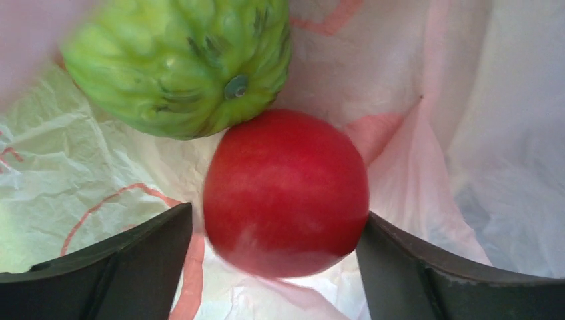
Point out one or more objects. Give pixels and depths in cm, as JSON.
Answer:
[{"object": "green bumpy fruit", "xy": [180, 60], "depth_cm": 7.9}, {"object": "red round fruit", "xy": [286, 181], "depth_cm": 10.3}]

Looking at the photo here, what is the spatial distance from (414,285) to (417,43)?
10.5 cm

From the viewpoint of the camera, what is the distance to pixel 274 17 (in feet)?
0.29

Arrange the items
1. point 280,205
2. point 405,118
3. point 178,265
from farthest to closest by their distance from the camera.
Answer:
point 405,118, point 178,265, point 280,205

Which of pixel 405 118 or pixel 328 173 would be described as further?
pixel 405 118

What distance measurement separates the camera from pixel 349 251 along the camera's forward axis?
0.398 ft

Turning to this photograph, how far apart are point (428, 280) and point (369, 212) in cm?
5.7

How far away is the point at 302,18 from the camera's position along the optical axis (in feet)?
0.40

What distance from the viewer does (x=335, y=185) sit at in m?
0.11

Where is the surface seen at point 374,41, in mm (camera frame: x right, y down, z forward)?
(39, -54, 127)

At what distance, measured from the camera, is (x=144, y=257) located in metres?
0.10

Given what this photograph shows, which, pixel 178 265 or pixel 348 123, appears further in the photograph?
pixel 348 123

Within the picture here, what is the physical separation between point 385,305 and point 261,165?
6.6 centimetres

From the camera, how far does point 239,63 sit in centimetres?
9.0

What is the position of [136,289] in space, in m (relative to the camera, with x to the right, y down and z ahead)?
(-0.048, 0.040, 0.091)

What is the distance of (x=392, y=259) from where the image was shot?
93mm

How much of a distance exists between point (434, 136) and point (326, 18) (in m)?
0.09

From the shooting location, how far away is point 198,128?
9.9 cm
